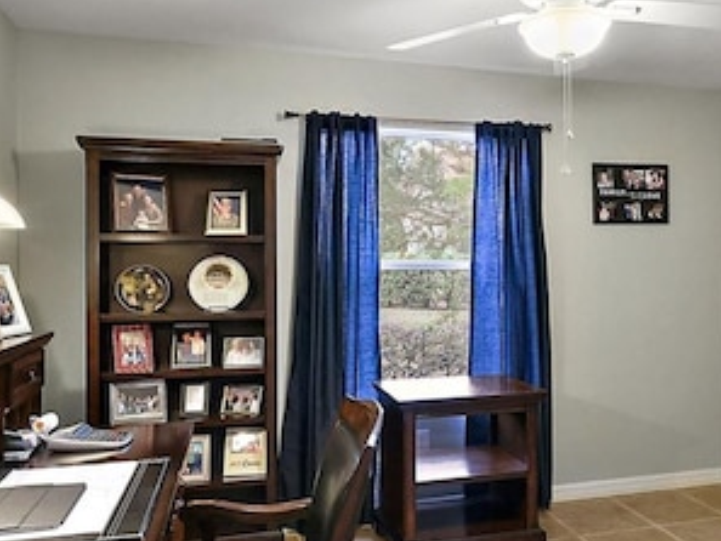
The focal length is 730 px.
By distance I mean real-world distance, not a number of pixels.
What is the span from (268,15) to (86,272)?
150cm

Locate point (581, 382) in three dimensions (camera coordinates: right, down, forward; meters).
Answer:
(1.38, 0.69, 4.38)

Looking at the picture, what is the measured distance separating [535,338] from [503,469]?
2.98ft

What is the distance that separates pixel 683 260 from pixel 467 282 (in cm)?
147

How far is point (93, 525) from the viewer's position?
5.91ft

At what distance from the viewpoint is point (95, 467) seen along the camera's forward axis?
236cm

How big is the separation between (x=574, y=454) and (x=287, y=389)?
1.82 metres

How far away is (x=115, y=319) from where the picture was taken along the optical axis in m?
3.53

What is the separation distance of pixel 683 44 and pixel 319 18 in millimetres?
1870

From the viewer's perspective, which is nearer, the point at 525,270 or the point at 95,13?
the point at 95,13

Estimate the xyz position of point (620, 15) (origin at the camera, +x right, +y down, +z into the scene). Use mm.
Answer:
(855, -834, 2298)

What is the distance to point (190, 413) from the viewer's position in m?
3.71

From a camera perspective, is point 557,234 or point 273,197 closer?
point 273,197

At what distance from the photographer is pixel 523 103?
4.29 meters

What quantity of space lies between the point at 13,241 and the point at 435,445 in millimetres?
2394

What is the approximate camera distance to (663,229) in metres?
4.49

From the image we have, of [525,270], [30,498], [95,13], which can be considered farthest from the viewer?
[525,270]

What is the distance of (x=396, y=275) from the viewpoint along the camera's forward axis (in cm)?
428

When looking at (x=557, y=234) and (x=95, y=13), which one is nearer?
(x=95, y=13)

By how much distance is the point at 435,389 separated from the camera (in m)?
3.72

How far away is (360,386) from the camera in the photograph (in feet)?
13.3

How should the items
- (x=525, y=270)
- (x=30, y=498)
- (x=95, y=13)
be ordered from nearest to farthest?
(x=30, y=498) < (x=95, y=13) < (x=525, y=270)

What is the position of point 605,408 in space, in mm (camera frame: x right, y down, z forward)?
(1550, 867, 4422)
